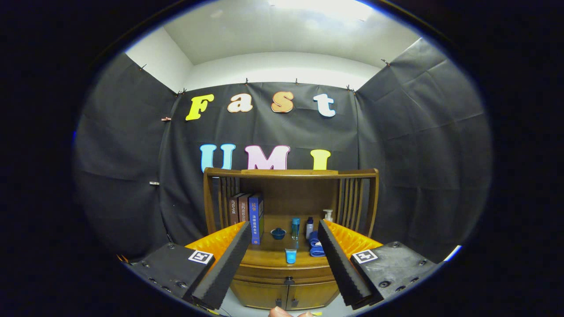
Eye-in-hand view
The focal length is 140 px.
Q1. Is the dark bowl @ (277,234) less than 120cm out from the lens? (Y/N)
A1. Y

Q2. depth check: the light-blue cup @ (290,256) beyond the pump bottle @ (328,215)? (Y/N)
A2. N

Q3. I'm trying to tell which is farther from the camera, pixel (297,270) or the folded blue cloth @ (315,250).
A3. the folded blue cloth @ (315,250)

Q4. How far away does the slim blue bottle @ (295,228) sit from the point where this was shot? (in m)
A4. 0.621m

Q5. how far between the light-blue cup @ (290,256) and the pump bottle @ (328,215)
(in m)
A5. 0.296m

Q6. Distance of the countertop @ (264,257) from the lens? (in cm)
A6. 44.5cm

